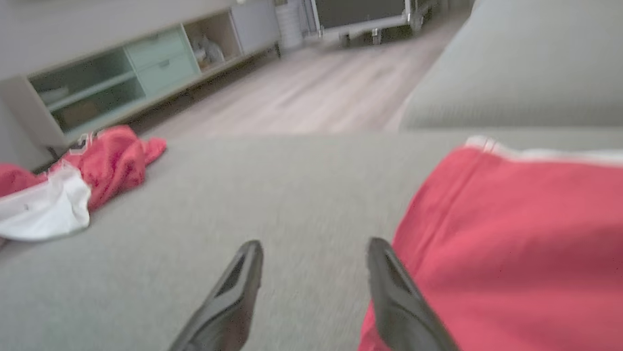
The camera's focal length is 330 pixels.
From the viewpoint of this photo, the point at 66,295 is 0.8 ft away.
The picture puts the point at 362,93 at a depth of 5.8 ft.
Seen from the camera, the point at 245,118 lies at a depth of 6.2 ft.
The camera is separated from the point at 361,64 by 7.5 ft.
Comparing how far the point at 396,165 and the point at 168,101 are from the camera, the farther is the point at 168,101.
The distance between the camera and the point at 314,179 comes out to 1.0 ft.
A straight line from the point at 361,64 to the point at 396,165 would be 6.9 ft long.
